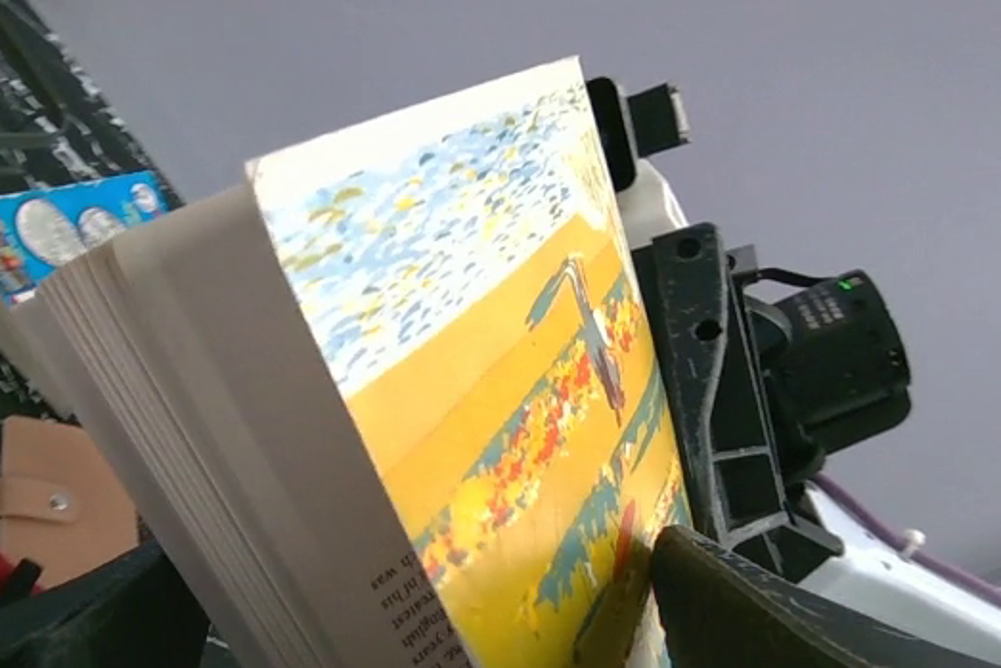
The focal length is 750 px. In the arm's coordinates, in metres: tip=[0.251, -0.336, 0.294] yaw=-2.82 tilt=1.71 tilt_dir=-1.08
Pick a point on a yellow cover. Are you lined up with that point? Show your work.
Yellow cover: at (477, 422)
Where the gripper would land if it went straight down: (431, 544)
Error right in the image ≈ -0.032 m (measured in the arm's xy plane; from this camera angle, the point appears right of the landing spot)
Error up in the image ≈ -0.025 m (measured in the arm's xy plane; from this camera angle, the point appears above the landing spot)
Image right, in the arm's axes = (cos(yaw), sin(yaw)) = (cos(-2.82), sin(-2.82)) = (-0.949, -0.316)
Image up, in the arm's axes = (-sin(yaw), cos(yaw)) = (0.316, -0.949)
Move = error right × image right + error up × image up = -0.032 × (-0.949, -0.316) + (-0.025) × (0.316, -0.949) = (0.022, 0.034) m
New position = tip + move = (0.251, -0.336) + (0.022, 0.034) = (0.273, -0.302) m
Length of the move = √(0.022² + 0.034²) = 0.040 m
Lined up (within 0.02 m)? 0.040 ≥ 0.02, so no
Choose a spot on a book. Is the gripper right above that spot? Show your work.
Book: at (400, 613)
Where the gripper would land if it went straight down: (431, 544)
Error right in the image ≈ -0.029 m
Error up in the image ≈ -0.048 m
Image right, in the arm's axes = (cos(yaw), sin(yaw)) = (cos(-2.82), sin(-2.82)) = (-0.949, -0.316)
Image up, in the arm's axes = (-sin(yaw), cos(yaw)) = (0.316, -0.949)
Move = error right × image right + error up × image up = -0.029 × (-0.949, -0.316) + (-0.048) × (0.316, -0.949) = (0.012, 0.055) m
New position = tip + move = (0.251, -0.336) + (0.012, 0.055) = (0.263, -0.281) m
Length of the move = √(0.012² + 0.055²) = 0.056 m
Lined up (within 0.02 m)? 0.056 ≥ 0.02, so no
